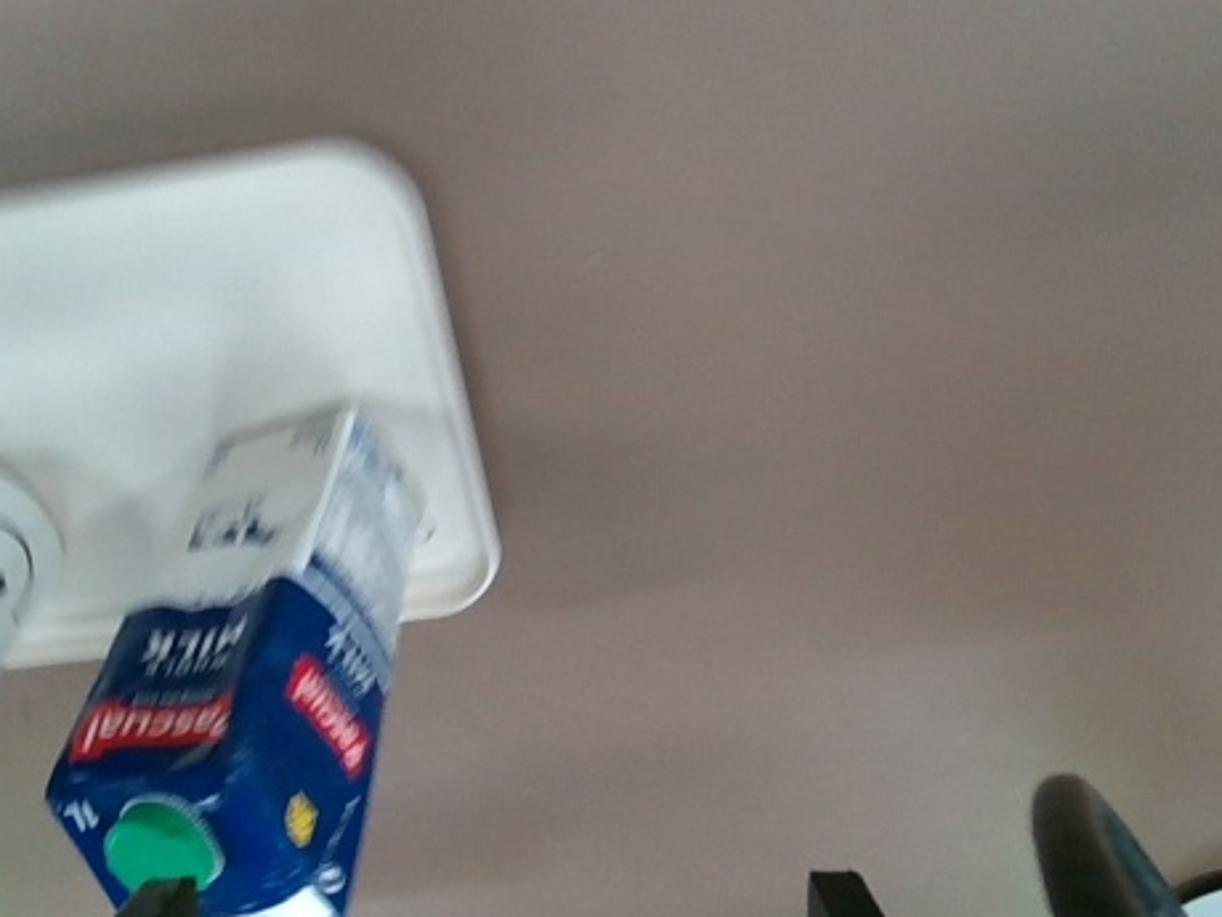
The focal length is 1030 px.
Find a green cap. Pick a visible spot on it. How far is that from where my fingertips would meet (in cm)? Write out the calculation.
Where the fingertips would meet: pixel (504, 889), depth ≈ 16.4 cm
Green cap: pixel (155, 841), depth ≈ 28.7 cm
Forward = object depth − fingertip depth = 28.7 − 16.4 = 12.3 cm
Right of the fingertips ≈ -10.6 cm
Down from the fingertips ≈ 3.2 cm
Total distance = √(forward² + right² + down²) = √(12.3² + (-10.6)² + 3.2²) = 16.5 cm
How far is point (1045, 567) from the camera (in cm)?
49.3
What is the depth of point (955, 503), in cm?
47.3
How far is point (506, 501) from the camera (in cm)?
47.7
